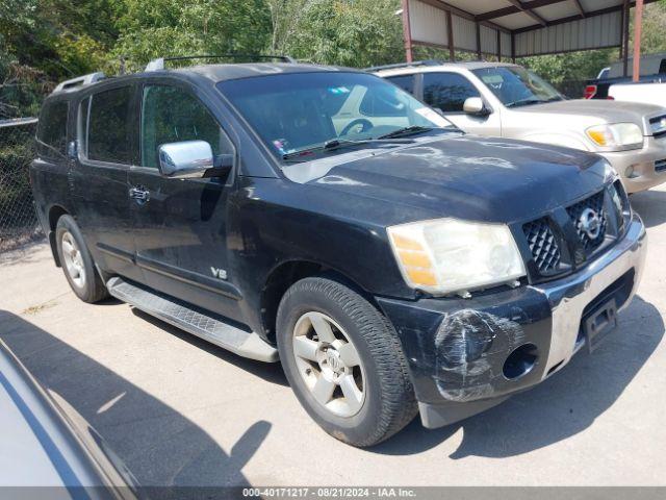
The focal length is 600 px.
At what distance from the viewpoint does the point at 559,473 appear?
2.66m

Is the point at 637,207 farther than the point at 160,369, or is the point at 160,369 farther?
the point at 637,207

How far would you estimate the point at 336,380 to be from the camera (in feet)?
9.68

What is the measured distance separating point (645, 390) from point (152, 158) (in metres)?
3.27

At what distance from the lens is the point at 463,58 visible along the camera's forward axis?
2455cm

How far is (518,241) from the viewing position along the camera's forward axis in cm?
252

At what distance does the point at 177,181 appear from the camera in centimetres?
363

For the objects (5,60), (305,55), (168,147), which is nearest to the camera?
(168,147)

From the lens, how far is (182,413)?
11.6 feet

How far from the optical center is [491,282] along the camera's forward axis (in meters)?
2.46

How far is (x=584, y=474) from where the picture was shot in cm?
263

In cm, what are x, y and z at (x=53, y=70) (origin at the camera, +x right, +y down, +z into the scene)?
(-496, -318, 1056)

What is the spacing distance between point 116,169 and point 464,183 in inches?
104

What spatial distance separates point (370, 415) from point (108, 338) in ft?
9.19

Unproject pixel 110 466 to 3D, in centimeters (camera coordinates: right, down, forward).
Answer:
(-66, 64, 177)

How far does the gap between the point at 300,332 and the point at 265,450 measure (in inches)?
24.8

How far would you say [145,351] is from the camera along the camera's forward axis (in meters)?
4.41

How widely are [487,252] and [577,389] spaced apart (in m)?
1.32

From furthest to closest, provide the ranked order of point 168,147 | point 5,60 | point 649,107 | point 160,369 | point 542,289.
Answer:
point 5,60 → point 649,107 → point 160,369 → point 168,147 → point 542,289

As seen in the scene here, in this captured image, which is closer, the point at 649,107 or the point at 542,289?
the point at 542,289

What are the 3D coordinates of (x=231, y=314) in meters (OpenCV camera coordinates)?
(-0.60, 0.38, 3.54)

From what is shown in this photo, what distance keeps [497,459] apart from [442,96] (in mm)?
5632

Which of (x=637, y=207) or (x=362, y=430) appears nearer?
(x=362, y=430)
